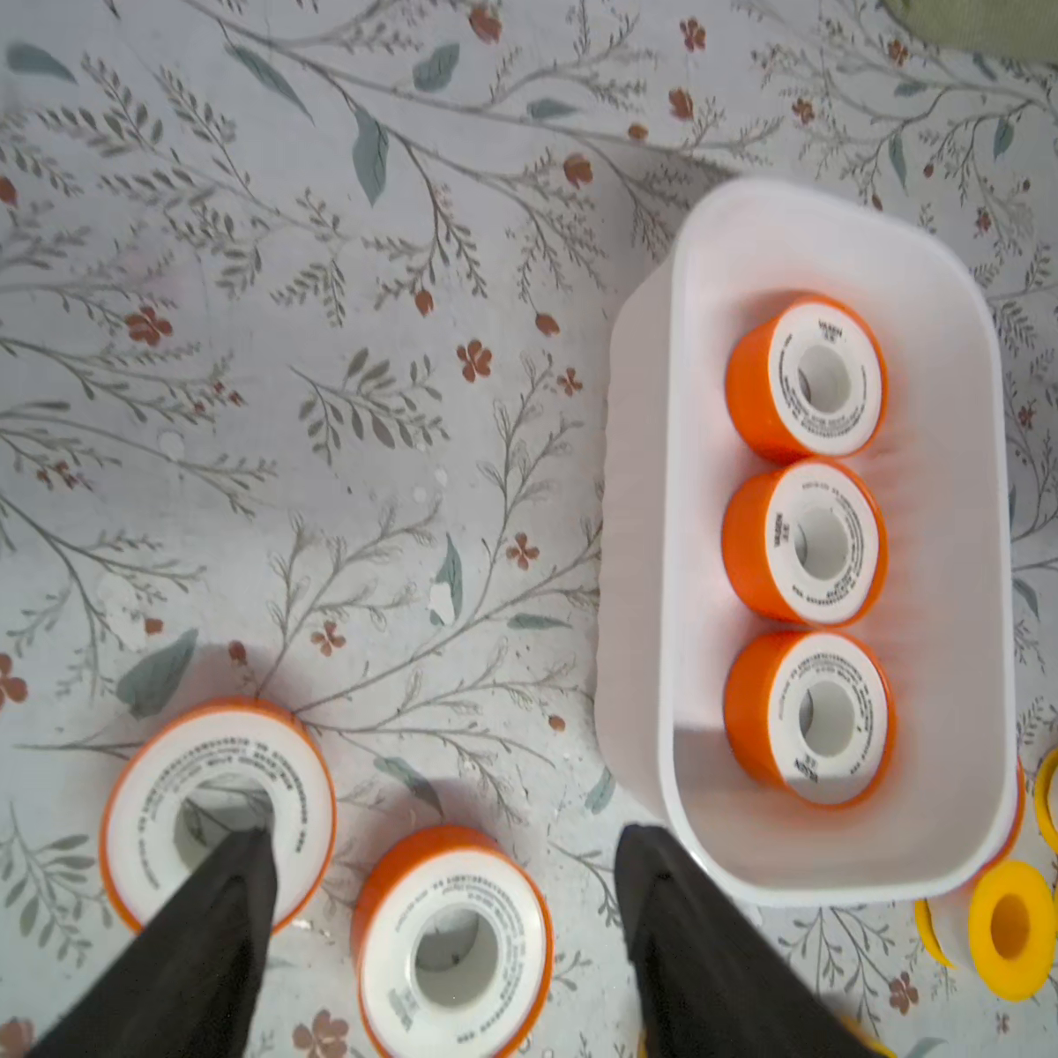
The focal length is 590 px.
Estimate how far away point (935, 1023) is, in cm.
28.7
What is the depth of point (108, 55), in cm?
21.9
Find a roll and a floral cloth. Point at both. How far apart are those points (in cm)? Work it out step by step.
Roll: at (452, 935), depth ≈ 22.3 cm
Floral cloth: at (135, 302), depth ≈ 21.5 cm
Gap across the image ≈ 24.8 cm
Depth gap = 22.3 - 21.5 = 0.8 cm
Total distance = sqrt(gap across the image^2 + depth gap^2) = sqrt(24.8^2 + 0.8^2) = 24.8 cm
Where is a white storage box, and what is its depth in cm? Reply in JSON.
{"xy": [770, 240], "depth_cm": 24.7}
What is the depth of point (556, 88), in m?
0.27
